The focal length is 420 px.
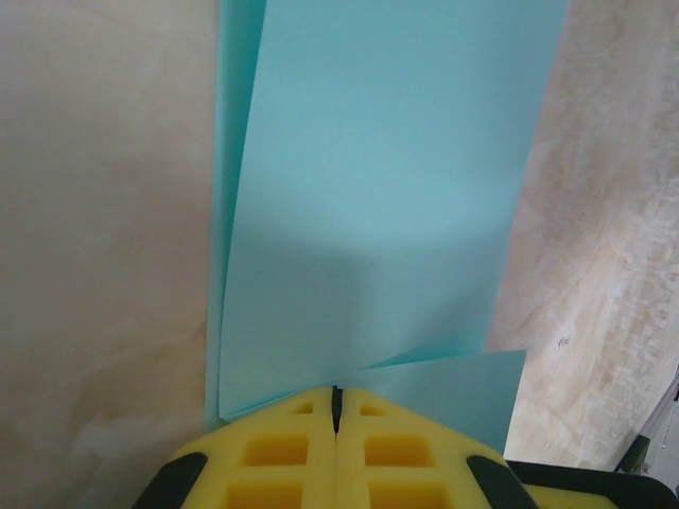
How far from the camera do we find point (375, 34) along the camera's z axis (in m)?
0.076

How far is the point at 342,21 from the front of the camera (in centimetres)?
7.1

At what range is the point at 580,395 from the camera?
0.791ft

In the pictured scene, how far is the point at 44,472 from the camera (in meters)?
0.058

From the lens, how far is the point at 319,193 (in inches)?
3.03

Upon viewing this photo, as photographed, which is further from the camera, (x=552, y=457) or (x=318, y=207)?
(x=552, y=457)

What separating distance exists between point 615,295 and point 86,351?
26.8 cm

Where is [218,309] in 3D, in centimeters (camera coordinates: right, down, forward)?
(-1.9, 0.9, 7.0)

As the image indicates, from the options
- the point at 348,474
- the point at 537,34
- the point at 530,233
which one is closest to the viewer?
the point at 348,474

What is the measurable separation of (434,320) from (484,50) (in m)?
0.069

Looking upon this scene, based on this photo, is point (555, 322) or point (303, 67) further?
point (555, 322)

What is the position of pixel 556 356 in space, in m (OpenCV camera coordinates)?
(0.105, 0.046, 0.194)

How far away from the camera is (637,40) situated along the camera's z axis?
163 millimetres

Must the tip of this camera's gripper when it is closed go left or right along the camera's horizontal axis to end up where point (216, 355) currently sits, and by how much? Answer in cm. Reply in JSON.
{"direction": "left", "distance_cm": 2.1}

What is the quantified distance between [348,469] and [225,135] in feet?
0.173

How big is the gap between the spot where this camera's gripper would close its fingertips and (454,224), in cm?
5.5

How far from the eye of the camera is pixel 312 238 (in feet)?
0.258

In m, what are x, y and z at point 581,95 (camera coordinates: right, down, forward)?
(0.086, -0.056, 0.142)

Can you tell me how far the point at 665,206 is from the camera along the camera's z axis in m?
0.263

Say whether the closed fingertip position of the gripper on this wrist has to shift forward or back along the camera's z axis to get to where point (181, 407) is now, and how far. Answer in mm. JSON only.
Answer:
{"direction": "back", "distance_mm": 23}

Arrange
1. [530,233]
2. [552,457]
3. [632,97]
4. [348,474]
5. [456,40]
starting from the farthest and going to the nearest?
[552,457], [632,97], [530,233], [456,40], [348,474]

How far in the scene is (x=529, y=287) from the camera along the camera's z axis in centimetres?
15.3

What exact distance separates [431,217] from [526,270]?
2.63 inches

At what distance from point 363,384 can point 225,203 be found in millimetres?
57

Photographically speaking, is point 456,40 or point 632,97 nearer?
point 456,40

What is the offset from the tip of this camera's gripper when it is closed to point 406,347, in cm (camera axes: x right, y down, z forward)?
(1.8, -1.1, 1.5)

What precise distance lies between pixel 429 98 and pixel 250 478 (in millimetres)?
80
